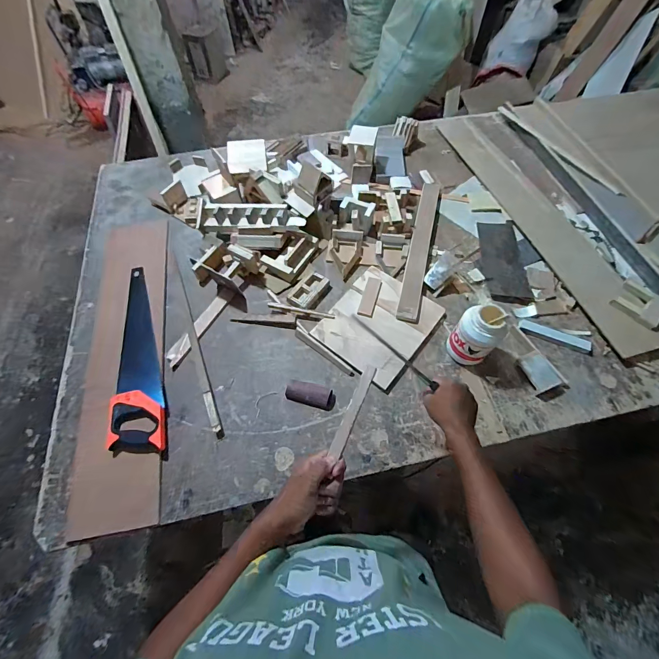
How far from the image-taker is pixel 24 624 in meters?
1.266

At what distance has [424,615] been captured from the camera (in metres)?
0.296

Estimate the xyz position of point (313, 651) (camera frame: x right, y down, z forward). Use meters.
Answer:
(-0.013, 0.261, 0.268)

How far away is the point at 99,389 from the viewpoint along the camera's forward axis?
0.784 metres

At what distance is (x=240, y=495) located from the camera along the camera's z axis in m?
0.687

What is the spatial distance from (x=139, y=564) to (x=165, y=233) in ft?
4.330

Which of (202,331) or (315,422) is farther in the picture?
(202,331)

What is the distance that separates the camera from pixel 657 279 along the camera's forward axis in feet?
2.965

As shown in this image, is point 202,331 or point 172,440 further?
point 202,331

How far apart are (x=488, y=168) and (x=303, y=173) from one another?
2.381 ft

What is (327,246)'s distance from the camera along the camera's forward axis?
0.993m

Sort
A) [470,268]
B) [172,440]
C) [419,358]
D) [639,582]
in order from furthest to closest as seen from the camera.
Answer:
[639,582]
[470,268]
[419,358]
[172,440]

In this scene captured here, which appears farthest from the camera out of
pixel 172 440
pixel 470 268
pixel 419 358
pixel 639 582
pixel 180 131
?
pixel 180 131

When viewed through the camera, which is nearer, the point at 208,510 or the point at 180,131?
the point at 208,510

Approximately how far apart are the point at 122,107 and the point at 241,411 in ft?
5.556

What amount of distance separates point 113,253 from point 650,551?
2.029m

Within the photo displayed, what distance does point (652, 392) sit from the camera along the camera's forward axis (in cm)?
77.6

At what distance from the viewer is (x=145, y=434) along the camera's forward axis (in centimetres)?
73.9

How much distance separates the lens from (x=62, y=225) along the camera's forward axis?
2.257 metres

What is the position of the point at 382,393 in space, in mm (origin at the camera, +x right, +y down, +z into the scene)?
(125, 150, 770)

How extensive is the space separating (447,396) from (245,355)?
1.615ft

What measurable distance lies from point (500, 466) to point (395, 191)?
1.381 m

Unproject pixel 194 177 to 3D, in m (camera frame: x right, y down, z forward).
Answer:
(-0.464, -0.522, 1.134)
